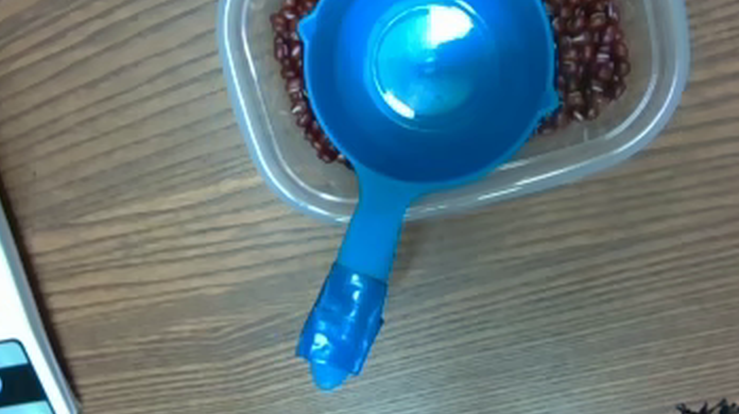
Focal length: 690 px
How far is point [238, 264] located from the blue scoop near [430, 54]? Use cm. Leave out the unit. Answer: 15
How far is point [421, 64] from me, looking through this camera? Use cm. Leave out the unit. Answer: 26
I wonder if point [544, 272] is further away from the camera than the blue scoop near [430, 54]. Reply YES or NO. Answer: YES
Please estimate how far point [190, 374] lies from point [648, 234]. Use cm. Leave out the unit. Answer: 24
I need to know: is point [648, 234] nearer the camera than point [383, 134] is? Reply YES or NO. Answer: NO
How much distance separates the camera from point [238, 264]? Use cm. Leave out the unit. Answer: 35
